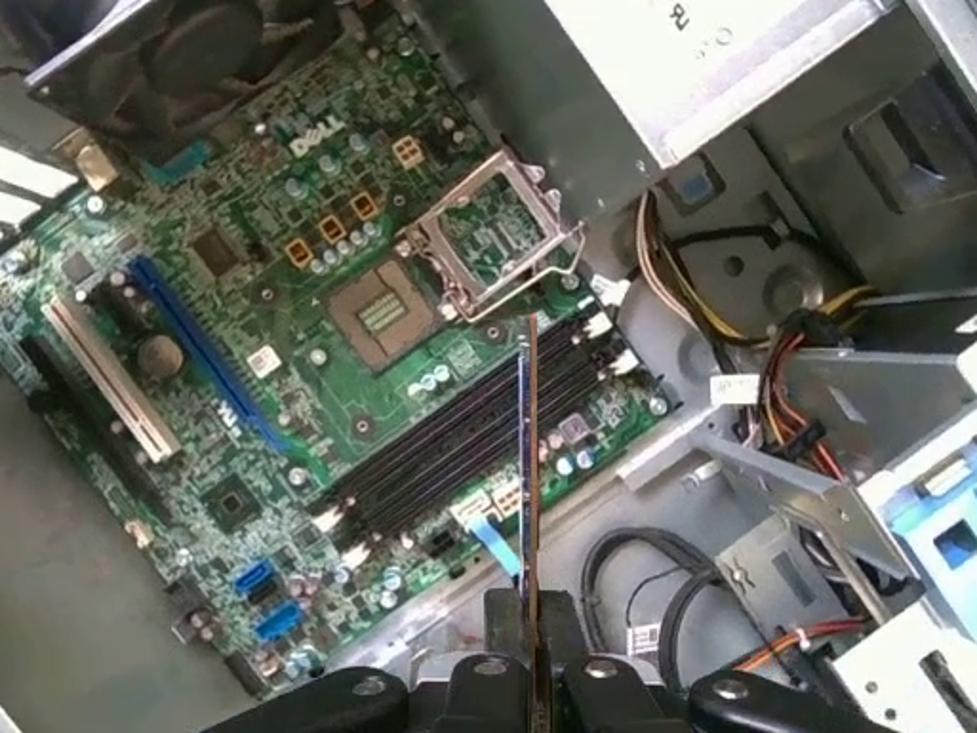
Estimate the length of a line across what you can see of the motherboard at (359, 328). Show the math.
Actual size: about 24.7 cm
Edges: (109, 503), (553, 194)
Size in pixels = sqrt((553 - 109)^2 + (503 - 194)^2) = 541 px
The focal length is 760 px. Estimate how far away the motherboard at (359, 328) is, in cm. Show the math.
Distance = focal length * actual size / size in pixels = 760 * 24.7 / 541 = 34.7 cm
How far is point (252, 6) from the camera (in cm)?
23.9
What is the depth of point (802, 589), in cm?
31.5
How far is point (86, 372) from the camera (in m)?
0.344
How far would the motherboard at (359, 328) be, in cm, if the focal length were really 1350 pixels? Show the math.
Distance = focal length * actual size / size in pixels = 1350 * 24.7 / 541 = 61.6 cm
